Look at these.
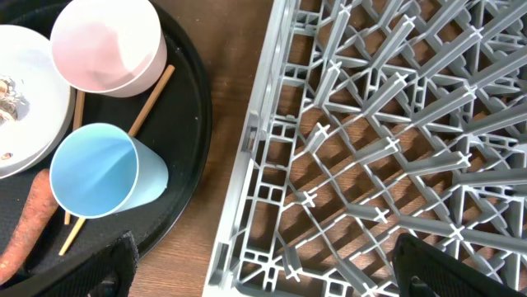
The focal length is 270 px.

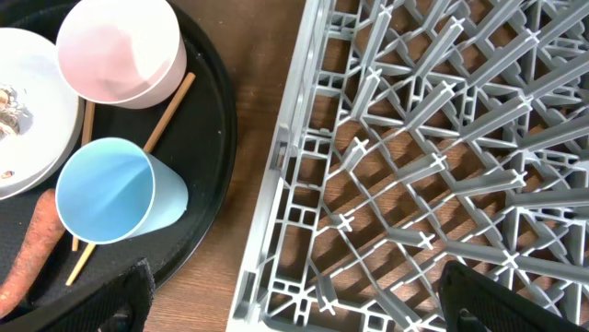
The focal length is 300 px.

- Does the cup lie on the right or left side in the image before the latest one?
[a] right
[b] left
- b
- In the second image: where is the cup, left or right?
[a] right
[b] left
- b
